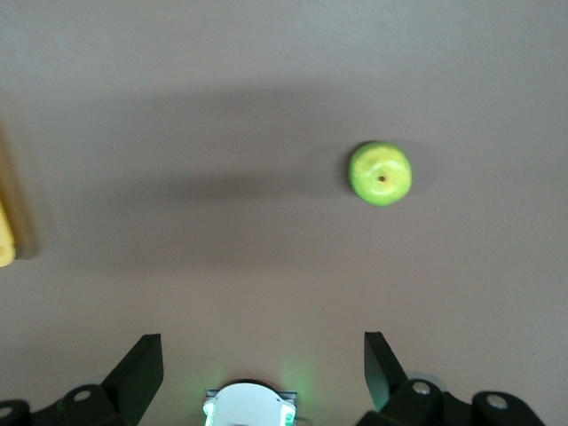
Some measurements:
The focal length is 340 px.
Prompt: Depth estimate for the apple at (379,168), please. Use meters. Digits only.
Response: 0.425

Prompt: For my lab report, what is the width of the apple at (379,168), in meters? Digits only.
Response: 0.077

